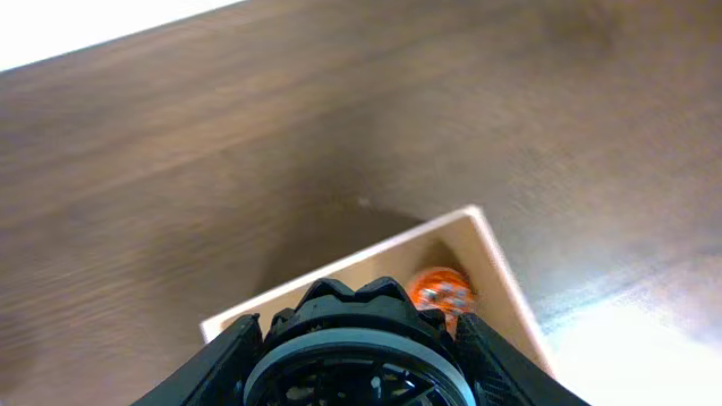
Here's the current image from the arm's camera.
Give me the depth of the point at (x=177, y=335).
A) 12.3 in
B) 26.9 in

A

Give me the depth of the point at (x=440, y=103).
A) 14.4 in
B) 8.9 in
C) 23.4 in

A

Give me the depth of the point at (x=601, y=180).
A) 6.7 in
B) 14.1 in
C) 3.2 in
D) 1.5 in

B

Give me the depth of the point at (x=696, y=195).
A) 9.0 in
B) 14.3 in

B

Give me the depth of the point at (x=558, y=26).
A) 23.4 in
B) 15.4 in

B

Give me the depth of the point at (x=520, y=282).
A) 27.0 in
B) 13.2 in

B

